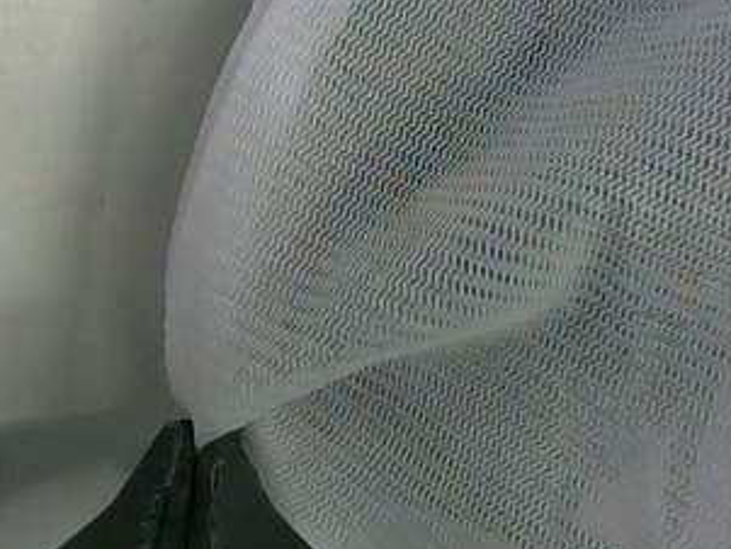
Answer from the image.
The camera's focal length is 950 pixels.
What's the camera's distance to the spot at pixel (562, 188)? Roughly 5.1 in from the viewpoint.
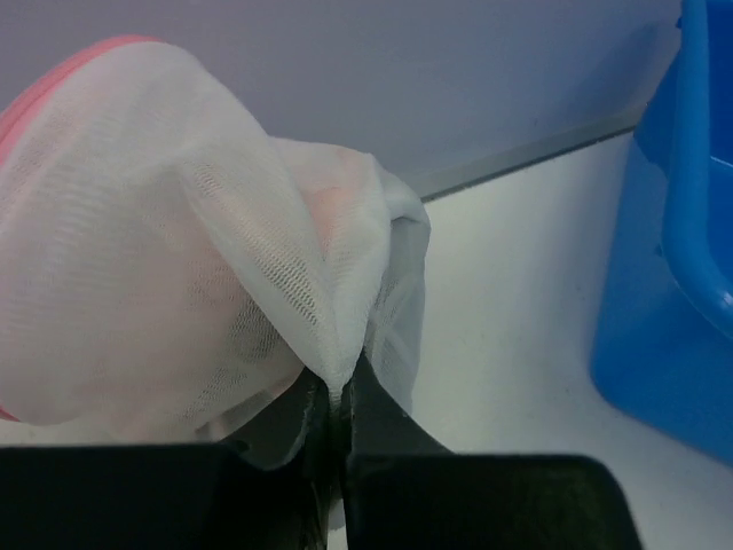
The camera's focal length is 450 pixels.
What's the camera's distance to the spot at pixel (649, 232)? Roughly 10.6 in from the viewpoint.
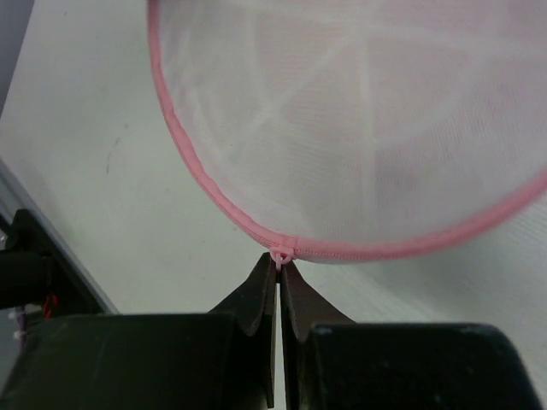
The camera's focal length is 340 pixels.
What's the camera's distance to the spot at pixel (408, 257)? Roughly 8.5 in from the viewpoint.
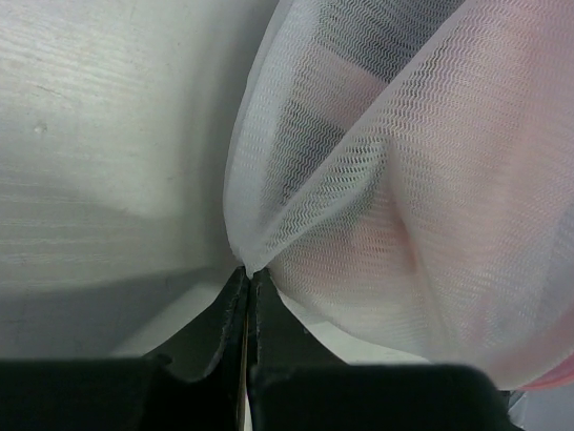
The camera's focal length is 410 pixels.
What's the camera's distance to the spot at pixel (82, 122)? Roughly 4.3 in from the viewpoint.
